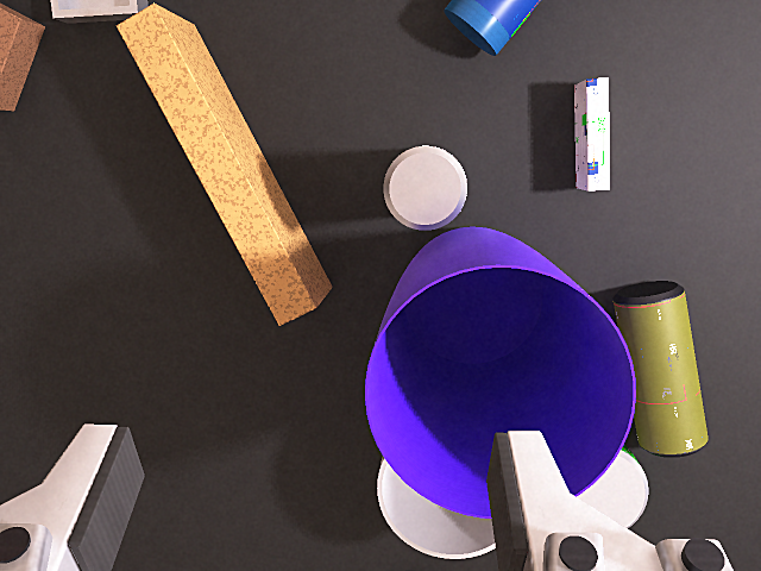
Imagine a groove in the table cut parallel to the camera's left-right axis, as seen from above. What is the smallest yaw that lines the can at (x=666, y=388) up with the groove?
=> 77 deg.
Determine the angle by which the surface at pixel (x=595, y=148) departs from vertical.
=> 89 deg.
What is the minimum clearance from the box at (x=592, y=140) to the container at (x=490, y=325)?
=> 6.0 centimetres.
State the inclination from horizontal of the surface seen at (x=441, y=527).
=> 86 deg.
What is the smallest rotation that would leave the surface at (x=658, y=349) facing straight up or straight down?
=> 13 deg.
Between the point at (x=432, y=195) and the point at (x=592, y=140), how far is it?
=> 15.1 centimetres.
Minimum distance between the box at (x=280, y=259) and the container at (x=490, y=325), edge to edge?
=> 5.6 centimetres.
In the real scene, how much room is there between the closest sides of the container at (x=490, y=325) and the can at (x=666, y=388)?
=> 5.0 centimetres.
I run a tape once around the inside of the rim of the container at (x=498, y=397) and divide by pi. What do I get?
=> 13.0 centimetres.
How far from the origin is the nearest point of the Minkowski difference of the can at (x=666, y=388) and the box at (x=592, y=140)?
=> 8.5 centimetres.
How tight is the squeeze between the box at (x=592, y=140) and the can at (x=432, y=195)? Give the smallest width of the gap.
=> 9.3 centimetres.
